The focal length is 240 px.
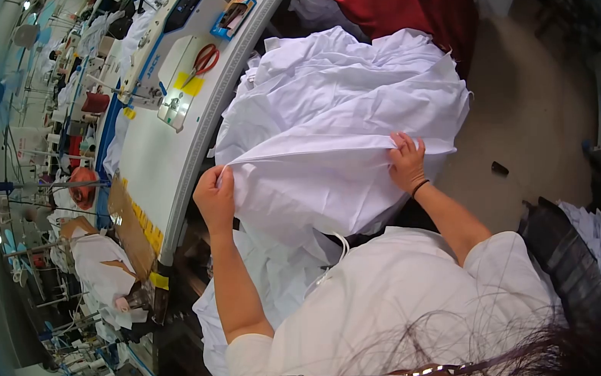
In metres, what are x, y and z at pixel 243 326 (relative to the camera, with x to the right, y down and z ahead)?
(-0.099, 0.241, 0.348)

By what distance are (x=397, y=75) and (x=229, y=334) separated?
680 millimetres

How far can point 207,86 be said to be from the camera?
66.0 cm

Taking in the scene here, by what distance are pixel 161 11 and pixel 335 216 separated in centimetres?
74.6

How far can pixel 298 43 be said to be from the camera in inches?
22.69

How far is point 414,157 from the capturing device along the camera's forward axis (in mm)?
459

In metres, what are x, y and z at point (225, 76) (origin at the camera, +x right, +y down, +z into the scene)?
(-0.231, -0.339, 0.638)

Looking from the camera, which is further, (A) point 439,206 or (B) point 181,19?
(B) point 181,19

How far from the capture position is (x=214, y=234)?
1.141 ft

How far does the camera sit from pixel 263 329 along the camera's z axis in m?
0.37

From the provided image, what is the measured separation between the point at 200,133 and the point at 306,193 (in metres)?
0.44

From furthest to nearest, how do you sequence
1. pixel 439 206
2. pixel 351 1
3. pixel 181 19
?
pixel 351 1, pixel 181 19, pixel 439 206

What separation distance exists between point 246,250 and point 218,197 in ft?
1.74

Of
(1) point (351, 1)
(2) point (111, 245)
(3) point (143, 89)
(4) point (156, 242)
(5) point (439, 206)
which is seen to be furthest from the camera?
(2) point (111, 245)

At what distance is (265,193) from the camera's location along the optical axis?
414 mm

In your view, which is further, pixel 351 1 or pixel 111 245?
pixel 111 245

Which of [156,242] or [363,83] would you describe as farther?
[156,242]

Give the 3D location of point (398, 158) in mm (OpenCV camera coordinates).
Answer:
(205, -61, 458)

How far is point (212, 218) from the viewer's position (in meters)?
0.35

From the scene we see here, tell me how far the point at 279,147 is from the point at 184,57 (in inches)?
25.30

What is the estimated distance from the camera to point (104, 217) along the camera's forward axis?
1157 mm

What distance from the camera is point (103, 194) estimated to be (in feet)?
3.62

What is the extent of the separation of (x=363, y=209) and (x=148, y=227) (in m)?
0.83
